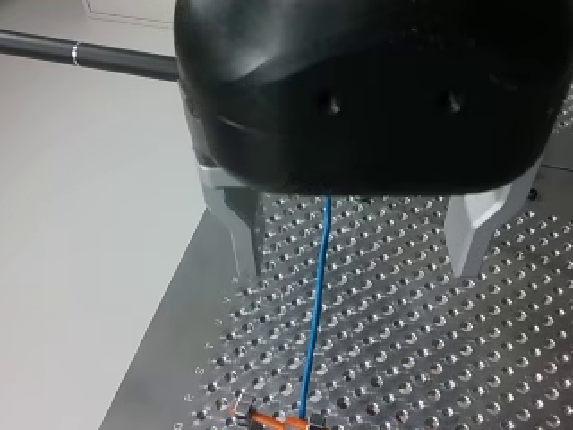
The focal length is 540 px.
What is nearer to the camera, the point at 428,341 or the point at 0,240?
the point at 428,341

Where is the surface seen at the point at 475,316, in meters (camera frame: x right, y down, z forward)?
(0.145, 0.078, 0.411)

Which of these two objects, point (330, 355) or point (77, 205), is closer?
point (330, 355)

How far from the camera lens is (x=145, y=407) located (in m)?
0.37

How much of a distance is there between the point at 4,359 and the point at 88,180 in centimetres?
55.4

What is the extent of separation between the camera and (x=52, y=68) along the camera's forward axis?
195.5cm

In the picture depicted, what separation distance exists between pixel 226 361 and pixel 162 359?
4.6 cm

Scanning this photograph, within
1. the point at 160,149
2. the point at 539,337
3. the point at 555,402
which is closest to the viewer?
the point at 555,402

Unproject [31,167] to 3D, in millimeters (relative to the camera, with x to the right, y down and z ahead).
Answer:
(-742, -138, 1638)

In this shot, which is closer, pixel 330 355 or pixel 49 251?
pixel 330 355

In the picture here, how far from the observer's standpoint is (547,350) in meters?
0.39

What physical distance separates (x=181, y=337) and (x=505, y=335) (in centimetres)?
24.1

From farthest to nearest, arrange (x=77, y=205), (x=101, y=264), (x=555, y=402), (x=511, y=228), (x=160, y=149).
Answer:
(x=160, y=149) → (x=77, y=205) → (x=101, y=264) → (x=511, y=228) → (x=555, y=402)

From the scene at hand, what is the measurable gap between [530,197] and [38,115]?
1.67 m

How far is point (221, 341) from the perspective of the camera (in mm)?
400

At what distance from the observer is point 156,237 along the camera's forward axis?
4.874 ft

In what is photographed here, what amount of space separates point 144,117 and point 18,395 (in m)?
0.91

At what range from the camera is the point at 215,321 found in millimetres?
411

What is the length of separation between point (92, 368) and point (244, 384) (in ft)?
3.26

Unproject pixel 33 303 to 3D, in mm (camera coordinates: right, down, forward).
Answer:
(-608, 214, 1344)

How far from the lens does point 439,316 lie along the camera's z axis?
411 mm

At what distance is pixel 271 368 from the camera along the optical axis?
38.4cm

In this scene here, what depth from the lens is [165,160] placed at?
5.412 feet
